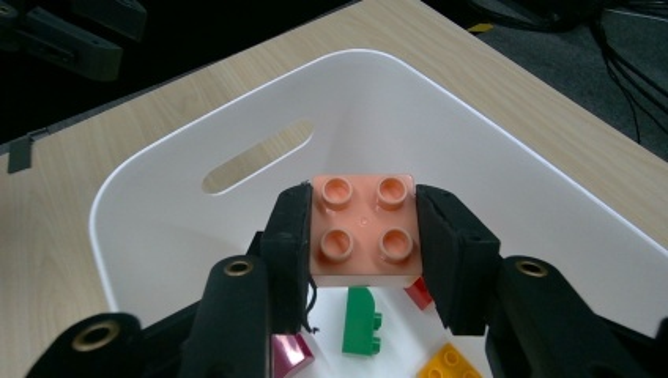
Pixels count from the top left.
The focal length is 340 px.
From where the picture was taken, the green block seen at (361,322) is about 24.3 cm away.
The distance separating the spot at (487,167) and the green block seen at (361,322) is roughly 13.6 cm.
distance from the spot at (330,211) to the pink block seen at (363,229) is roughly 1.2 cm
